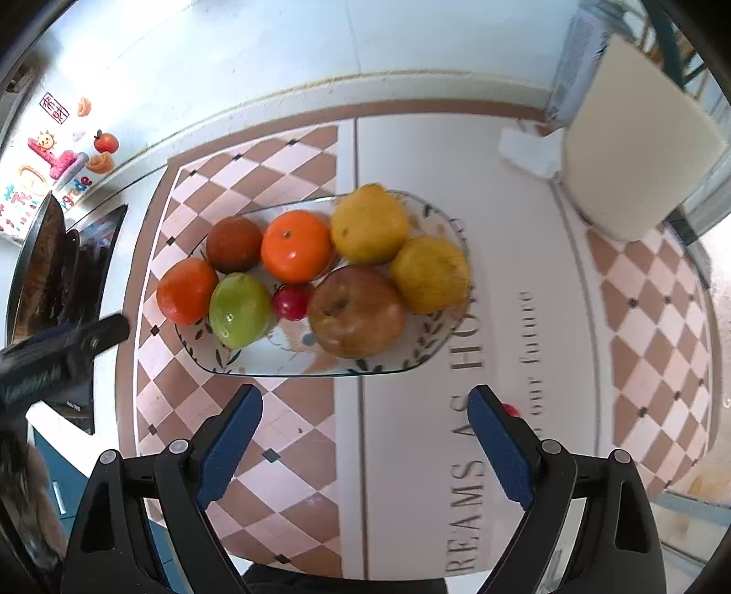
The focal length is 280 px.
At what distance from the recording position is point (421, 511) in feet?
0.621

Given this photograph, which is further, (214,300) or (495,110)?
(495,110)

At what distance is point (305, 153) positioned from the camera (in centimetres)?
29.9

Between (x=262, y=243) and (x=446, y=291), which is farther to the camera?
(x=262, y=243)

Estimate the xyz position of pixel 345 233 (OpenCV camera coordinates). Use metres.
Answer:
(-0.013, -0.055, 0.197)

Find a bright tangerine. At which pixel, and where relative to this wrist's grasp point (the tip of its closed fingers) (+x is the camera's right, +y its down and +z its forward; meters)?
(297, 247), offset (-0.051, -0.084, 0.076)

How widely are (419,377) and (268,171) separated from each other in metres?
0.286

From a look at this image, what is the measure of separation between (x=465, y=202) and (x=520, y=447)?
244mm

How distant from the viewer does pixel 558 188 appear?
0.244 m

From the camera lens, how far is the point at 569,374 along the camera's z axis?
7.83 inches

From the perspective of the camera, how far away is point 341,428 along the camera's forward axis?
21.8cm

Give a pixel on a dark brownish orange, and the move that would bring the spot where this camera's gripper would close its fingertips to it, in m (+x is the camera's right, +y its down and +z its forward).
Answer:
(234, 245), offset (-0.110, -0.091, 0.088)

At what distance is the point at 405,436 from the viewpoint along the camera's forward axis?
0.687ft

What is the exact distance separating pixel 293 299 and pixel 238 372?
0.076 meters

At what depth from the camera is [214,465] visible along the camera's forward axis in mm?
67

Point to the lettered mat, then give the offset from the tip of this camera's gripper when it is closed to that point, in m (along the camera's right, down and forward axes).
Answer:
[503,320], offset (0.118, -0.028, 0.092)

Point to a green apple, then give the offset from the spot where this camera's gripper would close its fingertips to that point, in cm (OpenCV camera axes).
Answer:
(239, 310), offset (-9.6, -3.7, 7.1)

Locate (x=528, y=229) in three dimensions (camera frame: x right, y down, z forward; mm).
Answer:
(163, -80, 238)

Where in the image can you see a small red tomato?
[511,409]

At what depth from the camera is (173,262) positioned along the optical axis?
289 mm

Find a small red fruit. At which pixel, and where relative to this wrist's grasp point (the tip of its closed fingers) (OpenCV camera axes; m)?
(291, 302), offset (-0.058, -0.043, 0.089)

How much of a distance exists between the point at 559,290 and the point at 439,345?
13.9 centimetres

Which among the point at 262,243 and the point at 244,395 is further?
the point at 262,243
